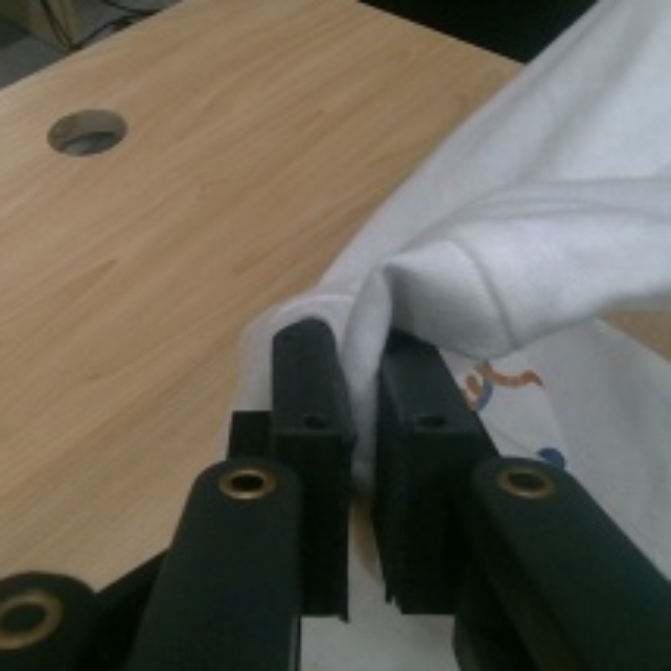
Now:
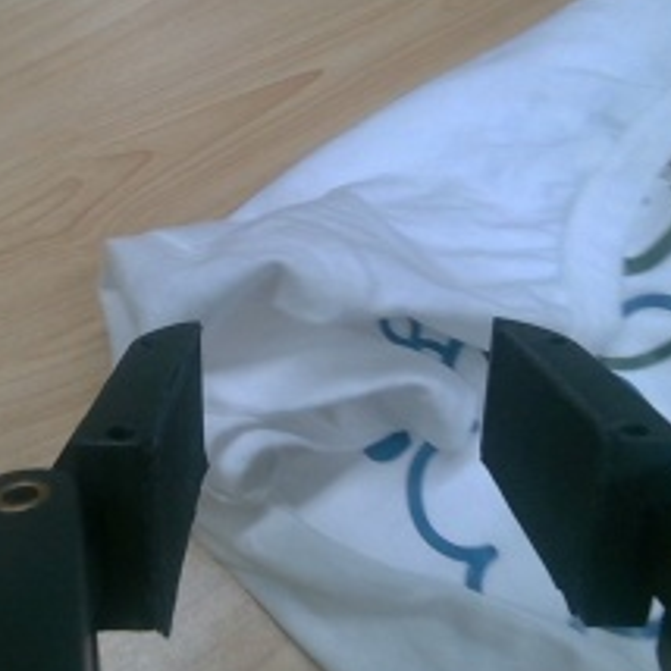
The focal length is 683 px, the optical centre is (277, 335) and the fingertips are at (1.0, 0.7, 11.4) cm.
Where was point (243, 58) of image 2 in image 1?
[59, 260]
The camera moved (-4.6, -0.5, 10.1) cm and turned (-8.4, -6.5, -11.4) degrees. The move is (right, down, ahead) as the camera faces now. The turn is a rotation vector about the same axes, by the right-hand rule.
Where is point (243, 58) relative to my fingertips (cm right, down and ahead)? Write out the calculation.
Match in image 1: (59, 260)
Lens distortion: small
With the camera's turn undone = (59, 260) rotated by (8.4, 6.5, 11.4) degrees = (165, 126)
Parallax in x = 165 − 243 = -78 px
Pixels from centre = 165 − 277 = -112 px
Depth = (focal length × move right − pixels from centre × move ahead) ÷ parallax = (683 × (-4.6) − (-112) × 10.1) ÷ (-78) = (-3141.8 − (-1131.2)) ÷ (-78) = -2010.6 ÷ (-78) = 25.8 cm
Right of the camera = (x − centre x) × depth ÷ focal length = (243 − 277) × 25.8 ÷ 683 = -1.3 cm
Down from the camera = (y − centre y) × depth ÷ focal length = (58 − 335) × 25.8 ÷ 683 = -10.5 cm
From the fingertips = (right, down, depth) − fingertips = (-1.3, -10.5, 25.8) − (1.0, 0.7, 11.4) = (-2.3, -11.2, 14.4) cm
Between the fingers? no
